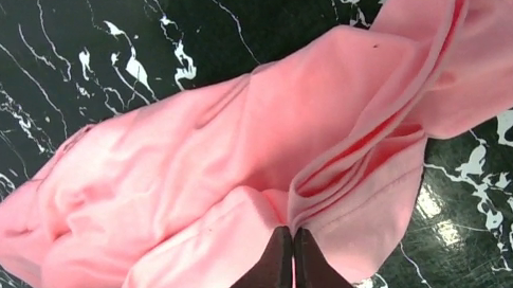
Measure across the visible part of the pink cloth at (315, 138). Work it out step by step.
True span ≈ 11.6 cm
Edge pixels: (271, 63), (385, 257)
Span in pixels = √((385 − 271)² + (257 − 63)²) = 225 px
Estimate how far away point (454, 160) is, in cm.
21.9
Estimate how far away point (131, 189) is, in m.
0.313
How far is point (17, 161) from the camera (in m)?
0.392
